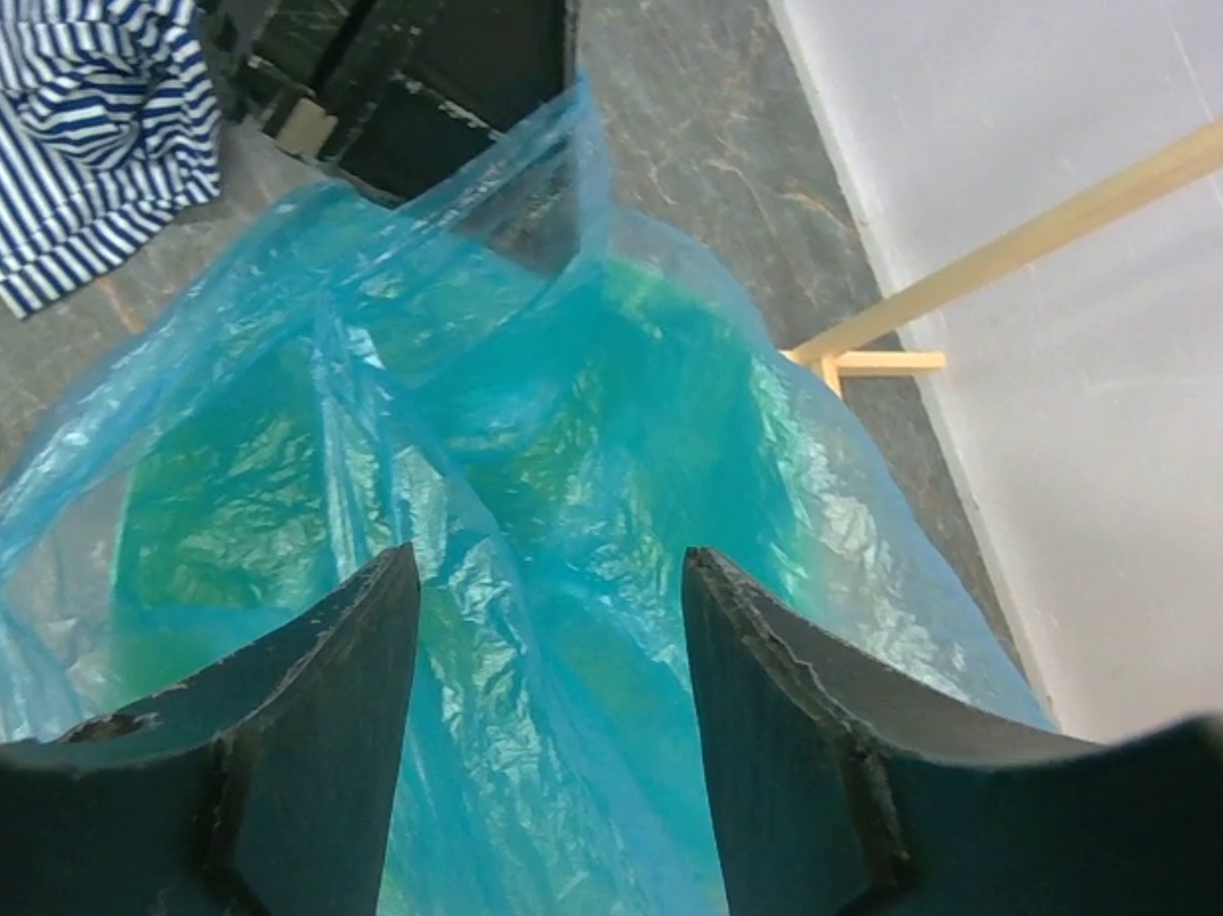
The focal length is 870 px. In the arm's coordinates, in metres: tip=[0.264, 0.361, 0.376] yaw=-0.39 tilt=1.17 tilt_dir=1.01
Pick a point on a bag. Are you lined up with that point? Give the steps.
Bag: at (547, 314)
Going straight down, the gripper lands at: (306, 650)
Offset right in the image ≈ 0.027 m
Offset up in the image ≈ 0.080 m
Image right, in the arm's axes = (cos(yaw), sin(yaw)) = (cos(-0.39), sin(-0.39)) = (0.925, -0.380)
Image up, in the arm's axes = (-sin(yaw), cos(yaw)) = (0.380, 0.925)
Move = offset right × image right + offset up × image up = 0.027 × (0.925, -0.380) + 0.080 × (0.380, 0.925) = (0.055, 0.064) m
Target = tip + move = (0.264, 0.361) + (0.055, 0.064) = (0.319, 0.425) m
Length of the move = √(0.055² + 0.064²) = 0.084 m
Lined up (within 0.02 m)? 0.084 ≥ 0.02, so no
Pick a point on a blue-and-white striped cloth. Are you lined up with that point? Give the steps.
Blue-and-white striped cloth: at (30, 86)
Going straight down, the gripper lands at: (306, 650)
Offset right in the image ≈ -0.160 m
Offset up in the image ≈ 0.265 m
Image right, in the arm's axes = (cos(yaw), sin(yaw)) = (cos(-0.39), sin(-0.39)) = (0.925, -0.380)
Image up, in the arm's axes = (-sin(yaw), cos(yaw)) = (0.380, 0.925)
Move = offset right × image right + offset up × image up = -0.160 × (0.925, -0.380) + 0.265 × (0.380, 0.925) = (-0.047, 0.306) m
Target = tip + move = (0.264, 0.361) + (-0.047, 0.306) = (0.217, 0.667) m
Length of the move = √((-0.047)² + 0.306²) = 0.310 m
Lined up (within 0.02 m)? 0.310 ≥ 0.02, so no
